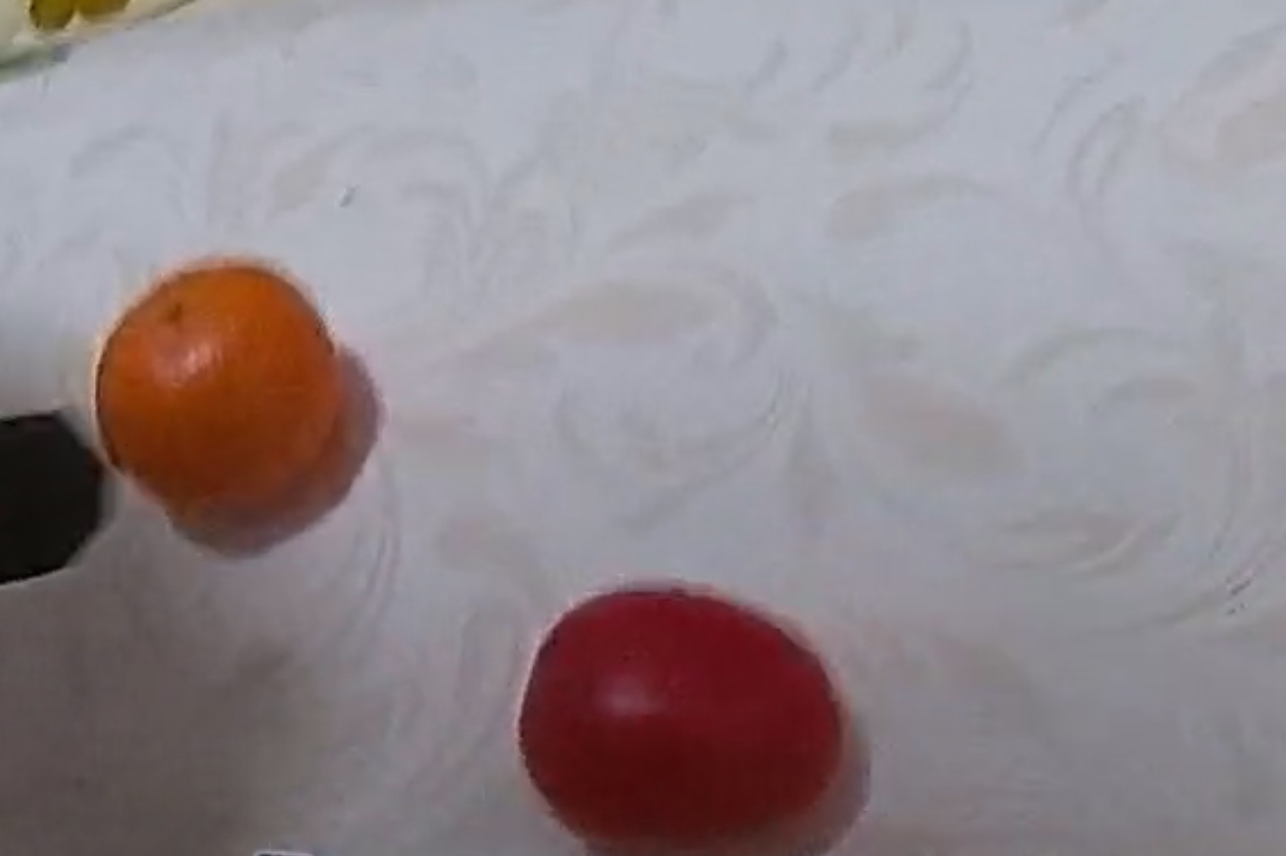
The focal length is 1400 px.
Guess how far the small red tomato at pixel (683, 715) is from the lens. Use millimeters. about 144 mm
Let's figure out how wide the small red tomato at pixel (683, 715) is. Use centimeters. about 3.5 cm
